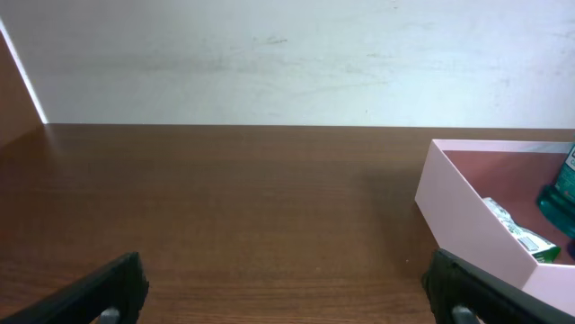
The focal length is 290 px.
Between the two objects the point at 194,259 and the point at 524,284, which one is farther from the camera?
the point at 194,259

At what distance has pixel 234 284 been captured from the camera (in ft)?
0.93

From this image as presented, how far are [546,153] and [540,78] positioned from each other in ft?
1.03

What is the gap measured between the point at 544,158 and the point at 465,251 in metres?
0.18

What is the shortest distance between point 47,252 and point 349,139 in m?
0.48

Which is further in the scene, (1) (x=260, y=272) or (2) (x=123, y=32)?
(2) (x=123, y=32)

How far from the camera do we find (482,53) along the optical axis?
540 mm

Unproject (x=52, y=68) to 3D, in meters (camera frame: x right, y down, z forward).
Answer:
(-0.471, -0.187, 0.577)

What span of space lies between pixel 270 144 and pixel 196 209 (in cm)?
20.9

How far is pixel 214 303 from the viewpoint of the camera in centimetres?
26.6

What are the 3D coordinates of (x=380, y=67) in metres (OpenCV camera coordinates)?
(0.177, -0.182, 0.559)

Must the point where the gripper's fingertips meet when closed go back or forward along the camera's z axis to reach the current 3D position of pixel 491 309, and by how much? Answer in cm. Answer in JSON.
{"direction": "back", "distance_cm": 2.9}

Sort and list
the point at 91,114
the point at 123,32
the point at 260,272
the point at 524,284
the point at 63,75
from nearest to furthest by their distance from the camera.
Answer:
the point at 524,284 → the point at 260,272 → the point at 123,32 → the point at 63,75 → the point at 91,114

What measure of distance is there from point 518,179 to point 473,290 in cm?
39.0

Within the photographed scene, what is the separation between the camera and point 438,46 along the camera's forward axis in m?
0.54

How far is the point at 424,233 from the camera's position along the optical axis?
34.5 centimetres

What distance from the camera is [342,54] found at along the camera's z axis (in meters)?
0.55

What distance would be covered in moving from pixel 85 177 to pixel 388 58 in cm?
56.0

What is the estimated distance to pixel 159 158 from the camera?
0.50 metres

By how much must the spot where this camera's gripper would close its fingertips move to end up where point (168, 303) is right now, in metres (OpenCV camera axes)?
(-0.109, 0.096, 0.171)

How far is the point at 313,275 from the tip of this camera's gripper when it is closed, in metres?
0.22

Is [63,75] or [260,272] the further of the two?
[63,75]

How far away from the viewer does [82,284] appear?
70 mm

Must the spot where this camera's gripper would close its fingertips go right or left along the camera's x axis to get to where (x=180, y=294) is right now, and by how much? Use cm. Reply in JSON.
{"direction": "left", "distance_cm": 10.1}

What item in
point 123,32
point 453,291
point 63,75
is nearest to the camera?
point 453,291

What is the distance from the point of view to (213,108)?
609mm

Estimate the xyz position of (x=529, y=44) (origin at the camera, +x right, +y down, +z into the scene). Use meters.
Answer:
(0.443, -0.216, 0.530)
